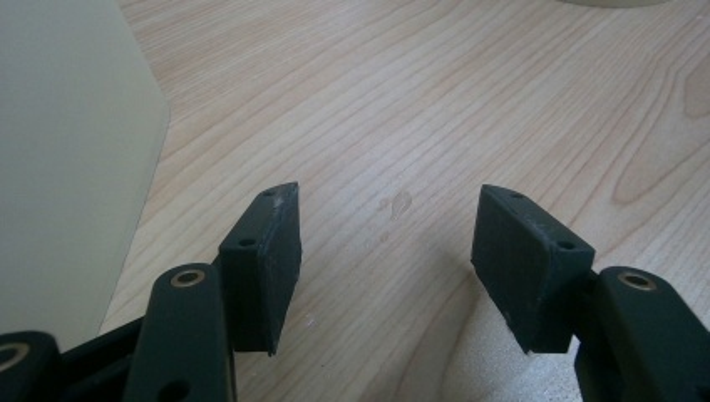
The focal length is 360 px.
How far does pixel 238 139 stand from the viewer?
0.445 feet

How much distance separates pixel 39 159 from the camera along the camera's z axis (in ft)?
0.260

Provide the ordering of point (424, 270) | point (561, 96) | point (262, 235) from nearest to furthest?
point (262, 235)
point (424, 270)
point (561, 96)

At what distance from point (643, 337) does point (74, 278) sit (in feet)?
0.389

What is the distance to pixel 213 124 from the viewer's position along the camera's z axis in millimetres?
140

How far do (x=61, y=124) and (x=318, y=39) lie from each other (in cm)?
11.1

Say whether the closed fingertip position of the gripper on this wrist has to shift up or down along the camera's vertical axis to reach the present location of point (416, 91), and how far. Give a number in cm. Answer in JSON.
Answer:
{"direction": "up", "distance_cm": 5.2}

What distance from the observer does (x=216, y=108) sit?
14.4cm

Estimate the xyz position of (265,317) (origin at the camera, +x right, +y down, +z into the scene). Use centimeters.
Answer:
(-1.8, 2.3, 7.2)

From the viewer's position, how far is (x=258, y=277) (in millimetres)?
69

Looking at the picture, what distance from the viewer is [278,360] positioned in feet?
0.319

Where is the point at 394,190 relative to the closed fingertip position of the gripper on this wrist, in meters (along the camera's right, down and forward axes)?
(0.004, -0.011, 0.011)

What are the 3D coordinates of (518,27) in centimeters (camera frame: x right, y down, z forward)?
(7.7, -8.2, 17.0)

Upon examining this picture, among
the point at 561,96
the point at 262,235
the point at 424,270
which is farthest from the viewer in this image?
the point at 561,96

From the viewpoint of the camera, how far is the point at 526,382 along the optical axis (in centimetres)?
9.4

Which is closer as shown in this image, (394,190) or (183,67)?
(394,190)

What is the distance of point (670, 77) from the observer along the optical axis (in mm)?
153

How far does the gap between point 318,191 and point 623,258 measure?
0.099 metres

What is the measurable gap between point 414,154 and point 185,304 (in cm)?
9.4

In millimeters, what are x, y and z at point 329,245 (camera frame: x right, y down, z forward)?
(-8, 14, 114)

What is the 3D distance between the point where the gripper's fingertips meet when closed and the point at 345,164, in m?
0.029

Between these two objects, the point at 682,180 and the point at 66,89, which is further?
the point at 682,180

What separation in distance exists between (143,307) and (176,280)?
5.0 cm

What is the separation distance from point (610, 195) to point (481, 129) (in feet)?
0.160

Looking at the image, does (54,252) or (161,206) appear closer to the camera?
(54,252)

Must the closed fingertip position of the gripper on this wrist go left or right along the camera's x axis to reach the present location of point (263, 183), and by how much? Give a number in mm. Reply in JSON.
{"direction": "left", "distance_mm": 41}

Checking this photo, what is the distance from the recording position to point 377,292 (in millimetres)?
107
